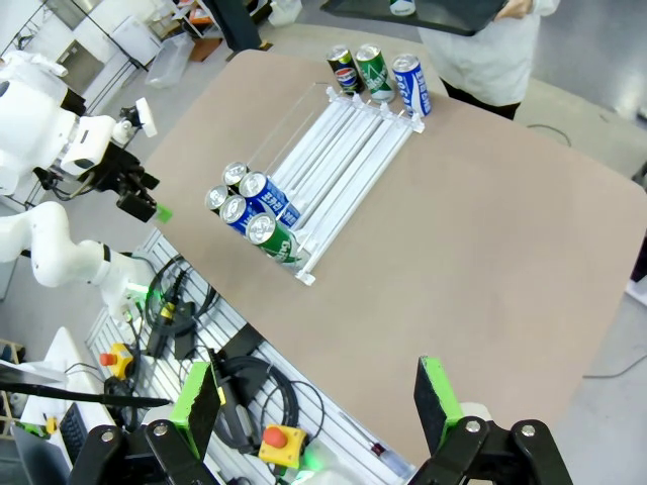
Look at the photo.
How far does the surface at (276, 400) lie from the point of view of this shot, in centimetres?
approx. 74.8cm
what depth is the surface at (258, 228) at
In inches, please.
approx. 21.8in
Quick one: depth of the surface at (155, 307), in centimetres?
approx. 95.6cm
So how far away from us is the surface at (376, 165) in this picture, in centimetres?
approx. 67.9cm
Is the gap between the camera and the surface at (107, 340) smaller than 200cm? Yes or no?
yes
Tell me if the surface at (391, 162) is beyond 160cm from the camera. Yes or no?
no
